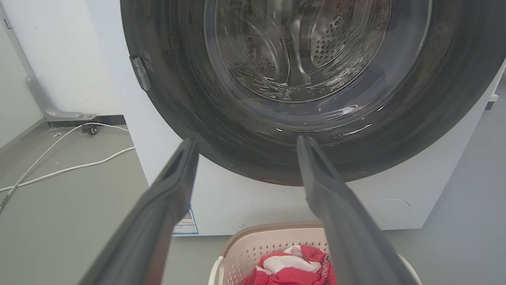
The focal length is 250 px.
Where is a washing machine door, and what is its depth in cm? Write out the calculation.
Pixel: (467, 79)
Endpoints: (133, 69), (498, 69)
Size in the image = 498 - 133 = 365 px
True size ≈ 48.2 cm
Depth = focal length · true size / size in the image = 250 · 48.2 / 365 = 33.0 cm
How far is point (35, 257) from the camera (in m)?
0.583
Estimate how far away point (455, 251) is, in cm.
55.1
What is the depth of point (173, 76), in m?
0.340
